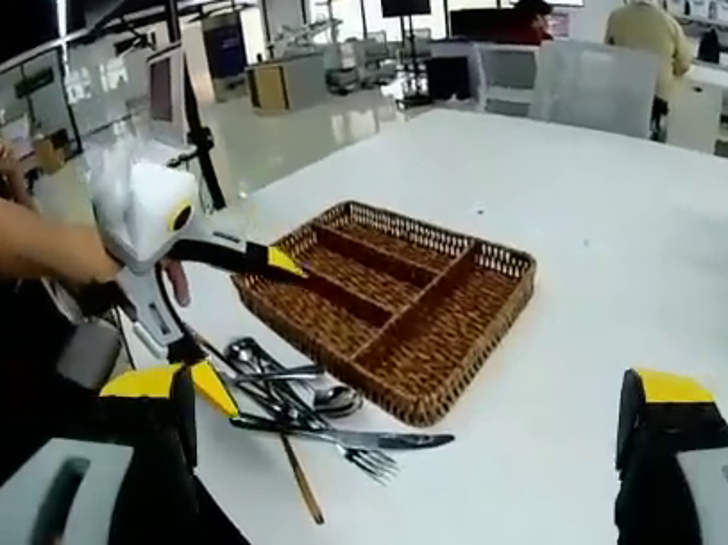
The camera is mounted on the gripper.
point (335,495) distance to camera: 31 cm.
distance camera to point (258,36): 584 cm.
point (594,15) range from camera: 374 cm.
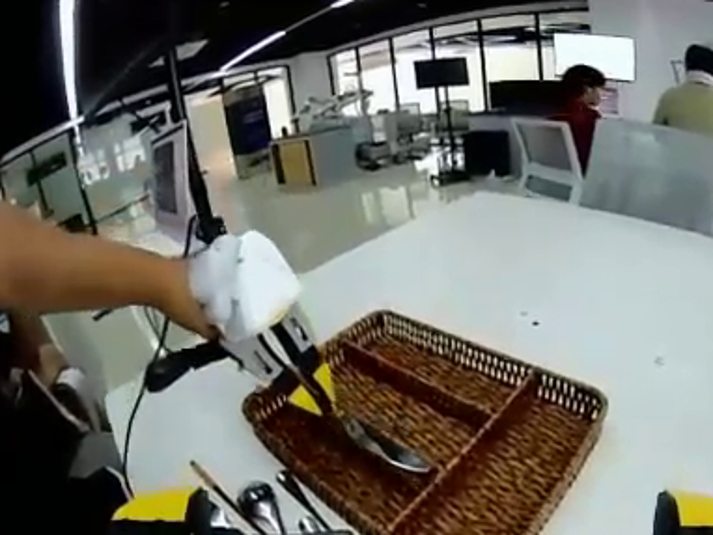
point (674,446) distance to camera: 29 cm.
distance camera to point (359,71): 635 cm.
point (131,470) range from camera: 44 cm.
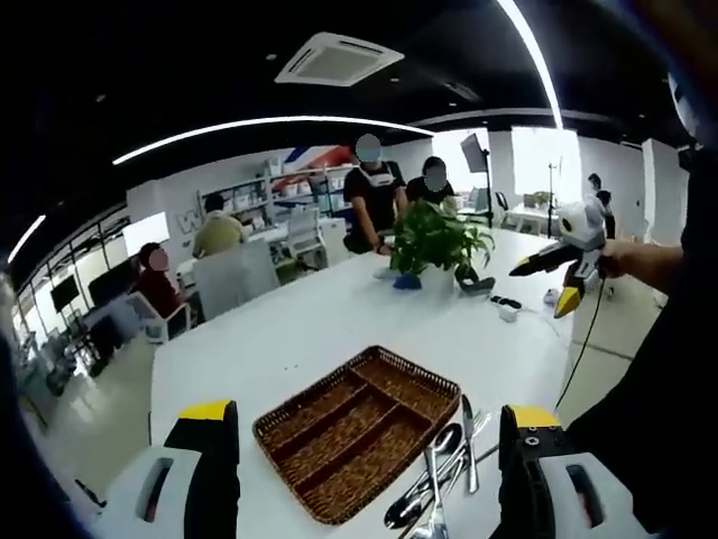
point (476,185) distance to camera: 458 cm.
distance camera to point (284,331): 77 cm.
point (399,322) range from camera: 74 cm.
